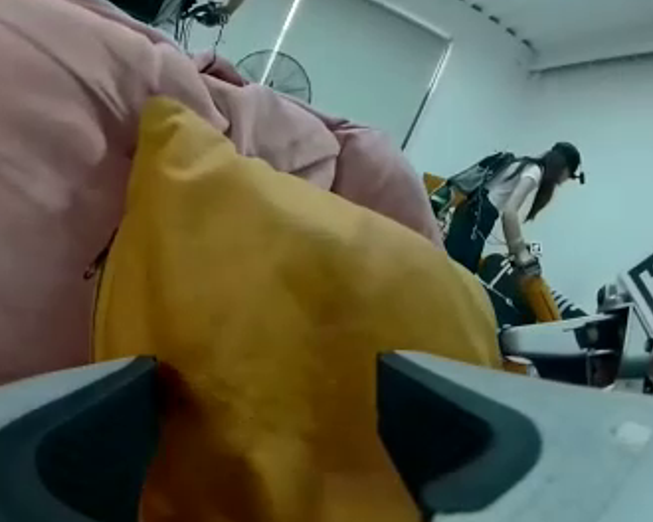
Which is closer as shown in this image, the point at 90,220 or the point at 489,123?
the point at 90,220

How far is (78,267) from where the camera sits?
0.11m

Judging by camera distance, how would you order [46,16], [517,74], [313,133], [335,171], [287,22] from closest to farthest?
[46,16] → [313,133] → [335,171] → [287,22] → [517,74]

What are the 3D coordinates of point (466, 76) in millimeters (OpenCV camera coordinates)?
(1680, -2038, 2945)

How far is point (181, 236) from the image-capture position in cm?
11.0

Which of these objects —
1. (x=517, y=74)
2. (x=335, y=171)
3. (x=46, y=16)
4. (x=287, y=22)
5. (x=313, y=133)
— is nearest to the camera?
(x=46, y=16)

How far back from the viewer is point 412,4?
2528 millimetres

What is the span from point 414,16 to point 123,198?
12.292ft

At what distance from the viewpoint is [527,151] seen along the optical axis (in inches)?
116.01

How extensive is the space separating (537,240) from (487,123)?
153.5 centimetres

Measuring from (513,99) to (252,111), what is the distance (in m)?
4.11

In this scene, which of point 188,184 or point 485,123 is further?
point 485,123

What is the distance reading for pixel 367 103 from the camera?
10.090 feet

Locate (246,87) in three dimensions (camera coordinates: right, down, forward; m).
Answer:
(-0.065, -0.146, 0.218)

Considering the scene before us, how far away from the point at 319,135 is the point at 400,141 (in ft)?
11.02

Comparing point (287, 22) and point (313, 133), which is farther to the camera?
point (287, 22)

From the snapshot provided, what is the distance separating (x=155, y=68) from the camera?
5.28 inches

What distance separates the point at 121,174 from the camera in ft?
0.39

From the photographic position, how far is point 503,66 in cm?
289.0

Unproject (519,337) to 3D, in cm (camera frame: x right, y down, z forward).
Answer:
(17.2, 7.1, 25.3)

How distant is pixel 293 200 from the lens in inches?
5.28

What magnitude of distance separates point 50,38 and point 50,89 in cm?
3.1

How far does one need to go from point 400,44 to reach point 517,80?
4.969ft
